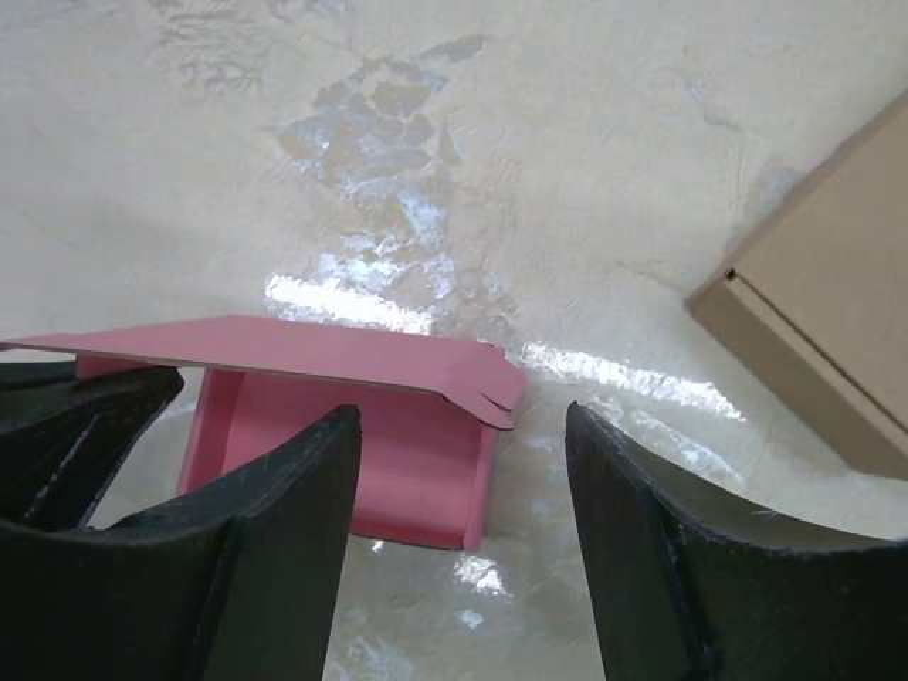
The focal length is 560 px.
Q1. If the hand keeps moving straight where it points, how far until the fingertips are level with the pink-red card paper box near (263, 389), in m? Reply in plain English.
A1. Approx. 0.071 meters.

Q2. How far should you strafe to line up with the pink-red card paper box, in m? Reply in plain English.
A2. 0.094 meters left, more or less.

